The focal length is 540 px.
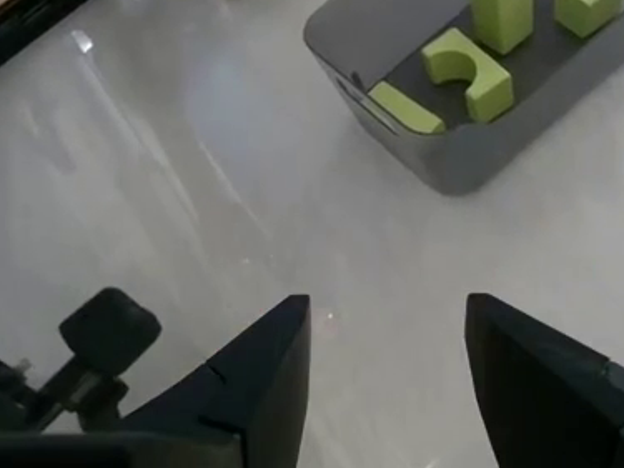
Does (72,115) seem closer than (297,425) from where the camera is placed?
No

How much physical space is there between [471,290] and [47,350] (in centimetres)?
30.8

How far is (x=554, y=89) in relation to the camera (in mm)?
298

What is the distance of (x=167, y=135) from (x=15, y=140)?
18.3 centimetres

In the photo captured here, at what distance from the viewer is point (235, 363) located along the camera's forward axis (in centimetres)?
7.6

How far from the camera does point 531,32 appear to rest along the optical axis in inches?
14.55

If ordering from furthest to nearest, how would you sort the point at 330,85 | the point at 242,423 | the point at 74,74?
the point at 74,74, the point at 330,85, the point at 242,423

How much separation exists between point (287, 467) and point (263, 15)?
0.473 meters

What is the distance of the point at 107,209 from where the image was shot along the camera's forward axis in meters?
0.455

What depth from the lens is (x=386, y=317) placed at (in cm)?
32.4

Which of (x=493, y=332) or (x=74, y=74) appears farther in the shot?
(x=74, y=74)

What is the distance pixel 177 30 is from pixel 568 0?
0.354 metres

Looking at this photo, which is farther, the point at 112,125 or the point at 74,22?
the point at 74,22

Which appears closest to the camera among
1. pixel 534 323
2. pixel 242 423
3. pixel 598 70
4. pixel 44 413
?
pixel 242 423

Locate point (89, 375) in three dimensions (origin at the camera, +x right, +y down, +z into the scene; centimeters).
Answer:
(-10.7, 6.9, 26.9)

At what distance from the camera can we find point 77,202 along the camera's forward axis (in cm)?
47.2

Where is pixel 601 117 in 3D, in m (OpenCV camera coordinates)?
(0.183, -0.073, 0.328)

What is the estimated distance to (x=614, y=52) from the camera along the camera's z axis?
316 millimetres

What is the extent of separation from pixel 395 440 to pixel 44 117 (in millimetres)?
457

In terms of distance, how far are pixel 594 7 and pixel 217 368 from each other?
358 millimetres

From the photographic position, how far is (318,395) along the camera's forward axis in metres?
0.319

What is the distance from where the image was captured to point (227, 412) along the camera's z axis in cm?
6.3

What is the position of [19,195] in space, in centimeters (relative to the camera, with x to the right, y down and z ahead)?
(-26.2, -3.4, 50.5)
